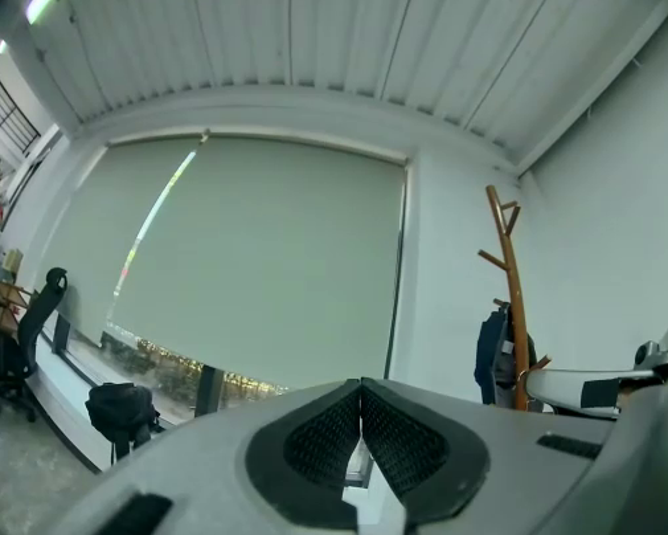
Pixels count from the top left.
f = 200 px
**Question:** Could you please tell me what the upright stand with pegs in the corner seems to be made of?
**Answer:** It looks like wood.

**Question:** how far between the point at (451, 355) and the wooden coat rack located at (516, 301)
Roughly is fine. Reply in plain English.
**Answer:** The distance is about 21 inches.

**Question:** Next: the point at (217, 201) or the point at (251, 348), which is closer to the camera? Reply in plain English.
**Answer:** The point at (251, 348) sits closer.

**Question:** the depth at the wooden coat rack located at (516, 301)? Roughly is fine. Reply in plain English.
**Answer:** The depth is 15 inches.

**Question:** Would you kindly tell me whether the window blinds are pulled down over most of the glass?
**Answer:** Yes, the blinds cover most of the glass.

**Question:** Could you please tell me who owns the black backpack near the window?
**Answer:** The photo can't show that.

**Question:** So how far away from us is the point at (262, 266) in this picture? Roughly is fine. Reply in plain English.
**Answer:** Looks like 41 inches.

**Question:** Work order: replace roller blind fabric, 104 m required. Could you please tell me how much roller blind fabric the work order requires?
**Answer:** 104 m

